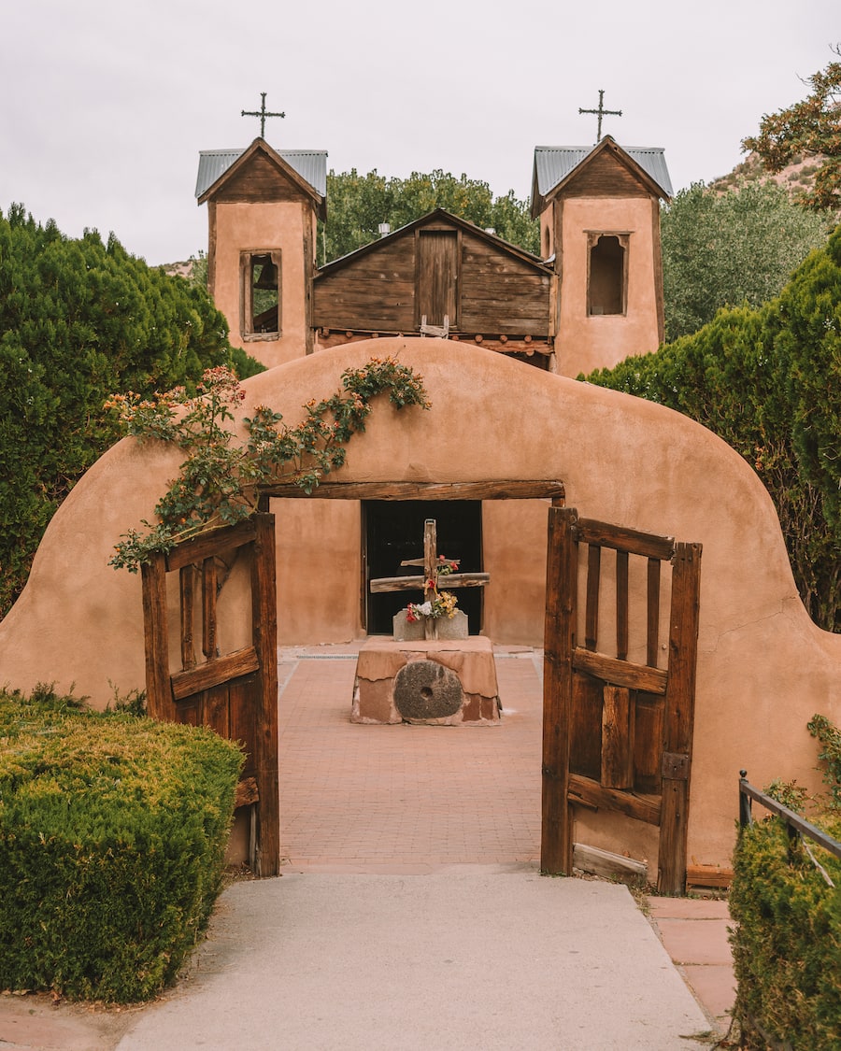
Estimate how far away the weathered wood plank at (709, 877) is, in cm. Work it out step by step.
Edge pixels: (686, 876), (733, 878)
Real size: about 32.0 cm
Size in the image = sqrt((733 - 686)^2 + (878 - 876)^2) = 47 px
Focal length: about 1120 px
Depth = focal length * real size / size in the image = 1120 * 32.0 / 47 = 762.6 cm
